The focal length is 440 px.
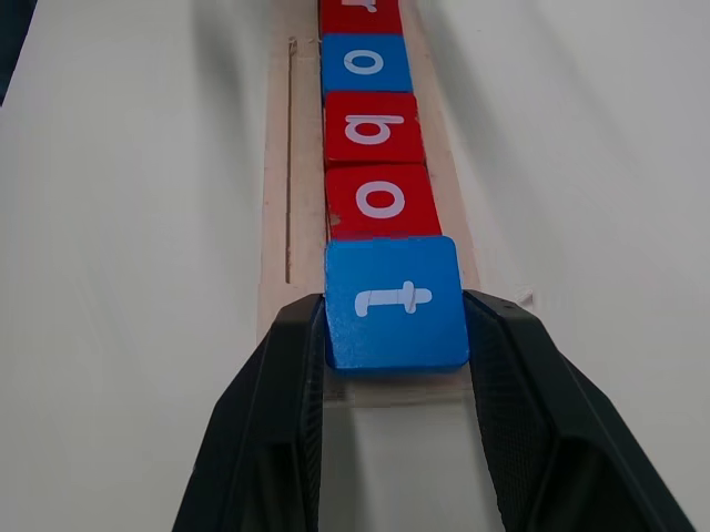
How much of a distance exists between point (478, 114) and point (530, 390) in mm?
121

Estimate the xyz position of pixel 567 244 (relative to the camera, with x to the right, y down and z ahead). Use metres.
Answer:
(0.067, -0.007, 0.133)

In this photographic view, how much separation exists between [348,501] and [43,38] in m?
0.20

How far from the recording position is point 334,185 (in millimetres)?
113

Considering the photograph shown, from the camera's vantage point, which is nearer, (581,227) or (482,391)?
(482,391)

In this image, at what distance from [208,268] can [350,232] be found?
45 mm

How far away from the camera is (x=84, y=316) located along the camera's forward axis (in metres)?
0.12

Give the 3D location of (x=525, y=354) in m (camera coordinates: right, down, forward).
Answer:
(0.028, 0.014, 0.070)

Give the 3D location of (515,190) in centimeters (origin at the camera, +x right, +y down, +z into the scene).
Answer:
(5.4, -2.5, 14.2)

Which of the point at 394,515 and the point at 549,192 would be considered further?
the point at 549,192

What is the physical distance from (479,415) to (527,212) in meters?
0.07

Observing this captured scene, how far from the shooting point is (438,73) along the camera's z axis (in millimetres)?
166

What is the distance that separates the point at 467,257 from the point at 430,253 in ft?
0.11

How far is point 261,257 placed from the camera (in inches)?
4.80

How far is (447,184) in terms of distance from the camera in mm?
140

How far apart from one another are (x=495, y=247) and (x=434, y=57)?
0.09 m

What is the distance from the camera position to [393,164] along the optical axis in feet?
0.39

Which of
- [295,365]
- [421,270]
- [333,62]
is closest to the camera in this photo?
[295,365]

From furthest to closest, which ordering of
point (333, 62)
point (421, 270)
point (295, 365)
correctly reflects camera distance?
1. point (333, 62)
2. point (421, 270)
3. point (295, 365)

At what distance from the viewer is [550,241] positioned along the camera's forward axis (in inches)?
5.27

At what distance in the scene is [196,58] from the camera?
169 millimetres

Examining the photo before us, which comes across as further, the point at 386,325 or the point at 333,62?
the point at 333,62

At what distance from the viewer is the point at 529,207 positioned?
0.457 ft
